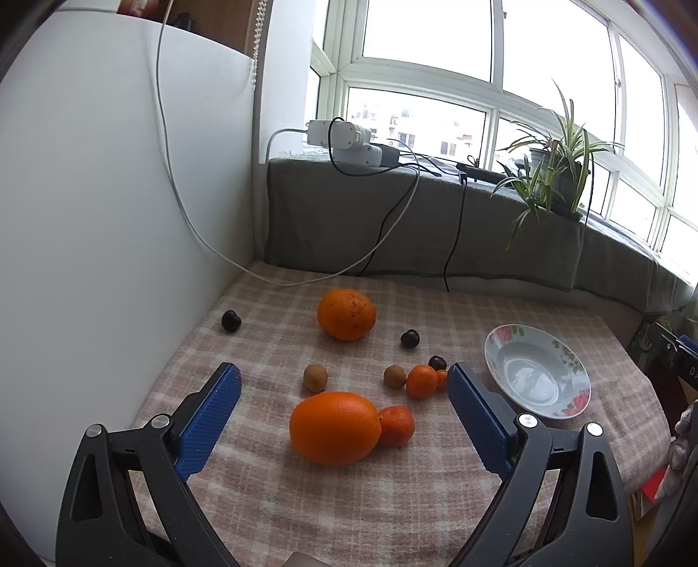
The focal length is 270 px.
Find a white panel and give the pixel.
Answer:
[109,218]

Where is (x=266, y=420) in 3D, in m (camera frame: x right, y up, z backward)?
(-0.075, -0.127, -0.232)

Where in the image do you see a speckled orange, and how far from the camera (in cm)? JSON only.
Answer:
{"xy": [346, 314], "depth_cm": 32.0}

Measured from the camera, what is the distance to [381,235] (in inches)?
18.09

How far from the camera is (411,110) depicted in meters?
0.97

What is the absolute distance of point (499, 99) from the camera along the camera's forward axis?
0.81 meters

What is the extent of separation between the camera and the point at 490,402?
77 mm

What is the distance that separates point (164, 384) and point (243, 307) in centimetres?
17.1

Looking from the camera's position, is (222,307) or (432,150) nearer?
(222,307)

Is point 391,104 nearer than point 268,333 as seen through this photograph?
No

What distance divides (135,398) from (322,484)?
0.680ft

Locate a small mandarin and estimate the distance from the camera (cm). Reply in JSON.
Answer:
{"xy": [396, 426], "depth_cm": 20.8}

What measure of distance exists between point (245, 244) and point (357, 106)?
93.0cm

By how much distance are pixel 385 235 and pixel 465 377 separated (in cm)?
37.1

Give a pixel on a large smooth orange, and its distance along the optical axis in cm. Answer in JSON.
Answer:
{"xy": [335, 428], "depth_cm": 17.8}

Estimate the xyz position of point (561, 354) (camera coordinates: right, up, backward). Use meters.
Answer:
(0.326, -0.097, -0.295)

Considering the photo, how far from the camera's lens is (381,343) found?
347 mm

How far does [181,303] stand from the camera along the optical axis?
0.29 meters

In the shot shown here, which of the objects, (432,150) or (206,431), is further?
(432,150)

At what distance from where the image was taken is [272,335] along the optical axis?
34.1 cm

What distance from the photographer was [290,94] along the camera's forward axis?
18.56 inches
